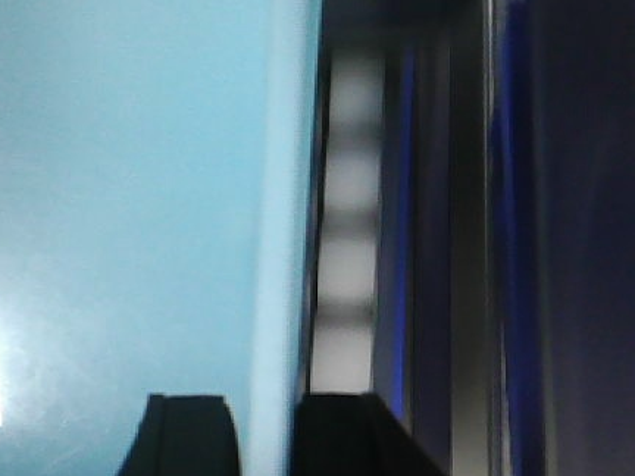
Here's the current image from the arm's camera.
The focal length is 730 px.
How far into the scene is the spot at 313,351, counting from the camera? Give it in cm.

Roughly 27.6 cm from the viewpoint.

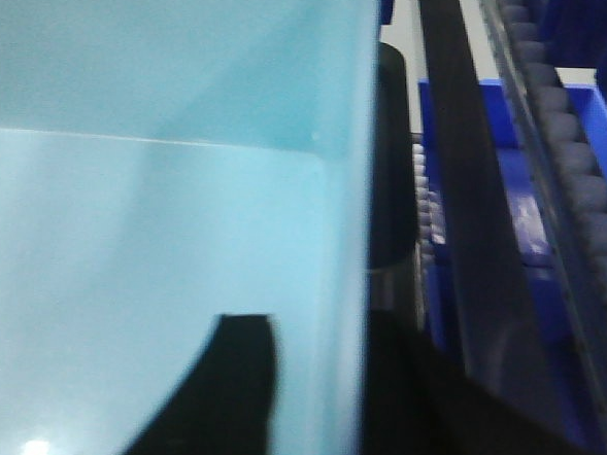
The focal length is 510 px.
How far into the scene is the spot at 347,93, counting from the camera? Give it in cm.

Roughly 16.3 cm from the viewpoint.

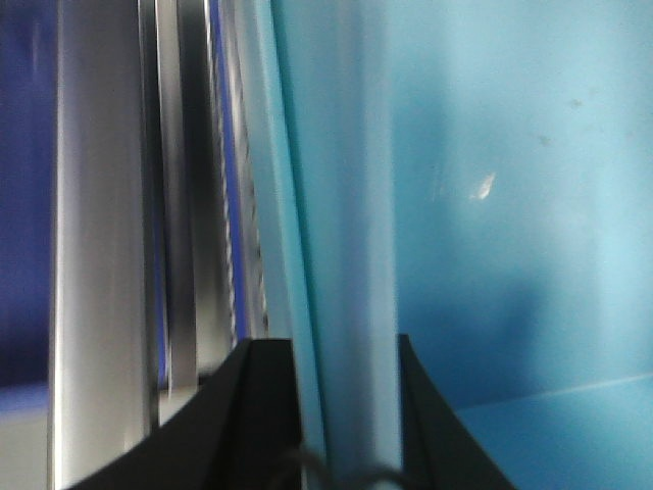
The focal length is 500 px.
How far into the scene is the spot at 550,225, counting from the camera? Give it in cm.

Roughly 21.0 cm from the viewpoint.

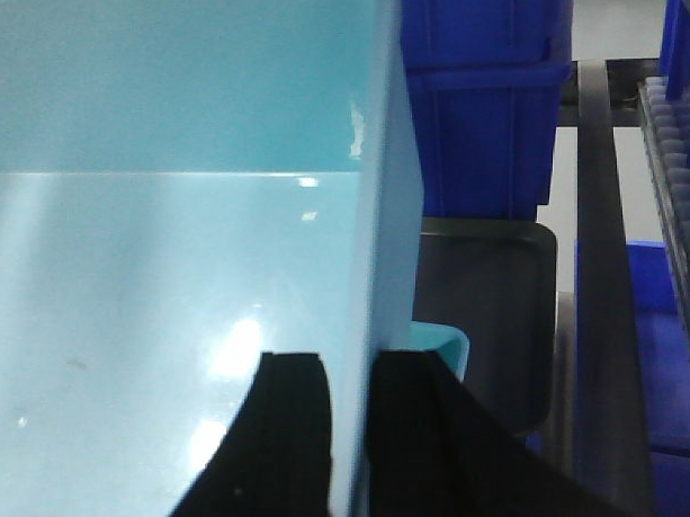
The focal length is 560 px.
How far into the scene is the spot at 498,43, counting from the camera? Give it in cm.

Roughly 46.7 cm from the viewpoint.

